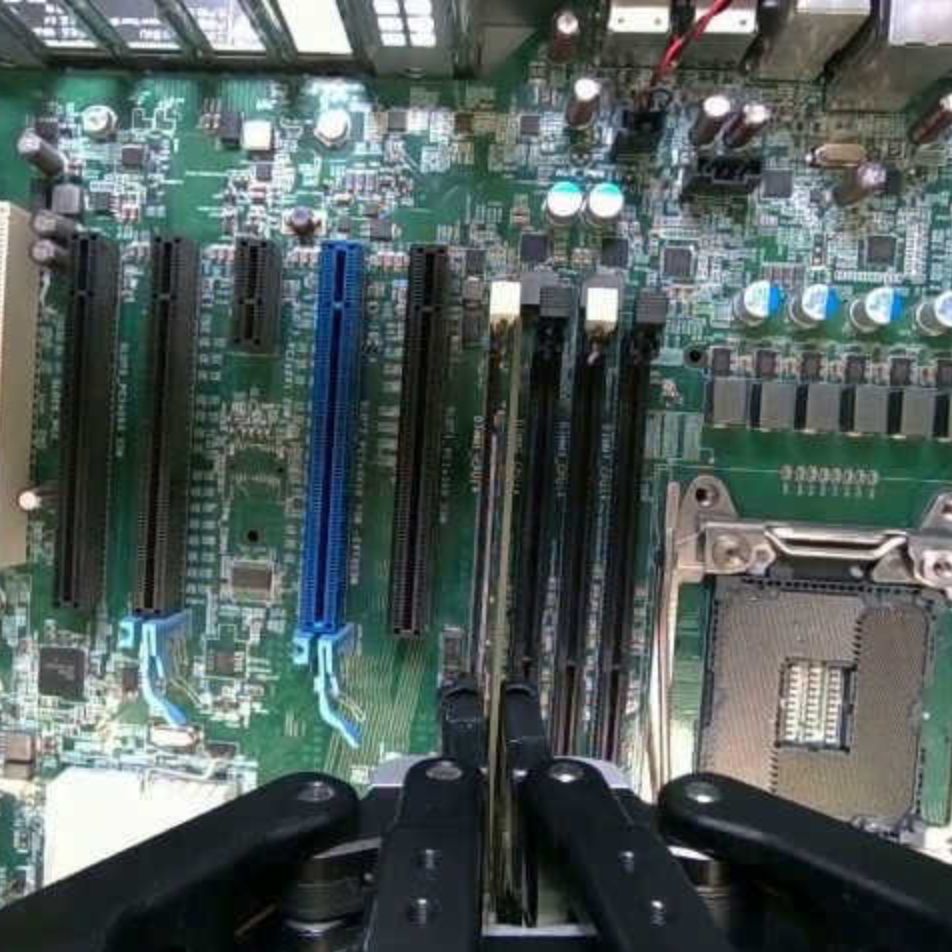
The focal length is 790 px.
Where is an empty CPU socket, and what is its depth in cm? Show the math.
Pixel: (825, 683)
Opposite edges: (707, 687), (916, 708)
Size in pixels = √((916 − 707)² + (708 − 687)²) = 210 px
True size ≈ 4.8 cm
Depth = focal length × true size / size in pixels = 790 × 4.8 / 210 = 18.1 cm
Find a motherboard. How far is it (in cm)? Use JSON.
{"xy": [245, 521], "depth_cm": 19.3}
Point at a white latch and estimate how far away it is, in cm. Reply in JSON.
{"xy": [501, 301], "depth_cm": 16.8}
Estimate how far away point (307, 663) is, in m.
0.176
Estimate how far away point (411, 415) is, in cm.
18.4
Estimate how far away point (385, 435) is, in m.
0.190
